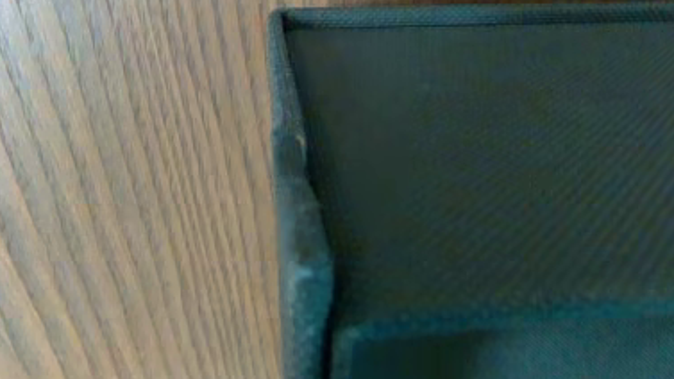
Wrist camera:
> Please identify which of point x=70, y=365 and point x=126, y=122 is nearest the camera.
point x=126, y=122
> What is the depth value of point x=81, y=93, in mm? Number only.
132
> please estimate depth for point x=83, y=290
Give it in mm. Number only.
160
> So how far away from us is point x=126, y=202 in this picture, in mm? Number only.
148
> Need depth of point x=204, y=249 from the camera. Give it in mm. Number only.
160
> What's the distance to point x=238, y=133 from the camera position, in mm? Number only.
144
